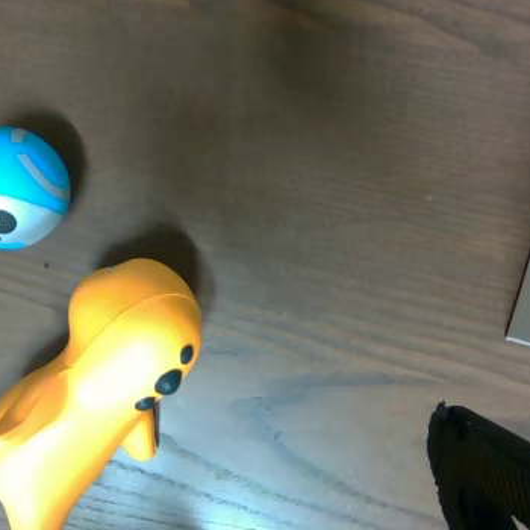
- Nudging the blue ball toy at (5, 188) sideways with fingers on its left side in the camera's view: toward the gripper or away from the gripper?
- Toward the gripper
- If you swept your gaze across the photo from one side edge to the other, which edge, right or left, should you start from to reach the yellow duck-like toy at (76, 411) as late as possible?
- Right
